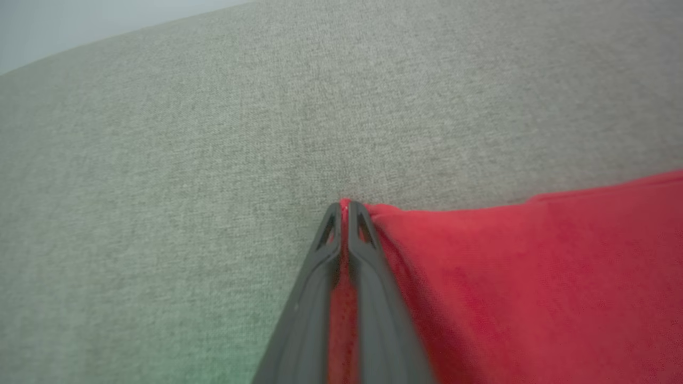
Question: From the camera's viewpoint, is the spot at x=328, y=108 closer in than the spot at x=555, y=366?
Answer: no

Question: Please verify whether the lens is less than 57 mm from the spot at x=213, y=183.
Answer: no

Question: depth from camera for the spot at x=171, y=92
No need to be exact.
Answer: 127 mm

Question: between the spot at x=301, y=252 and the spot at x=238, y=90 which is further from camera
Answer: the spot at x=238, y=90

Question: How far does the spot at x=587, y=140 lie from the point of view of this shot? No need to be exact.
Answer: 95 mm

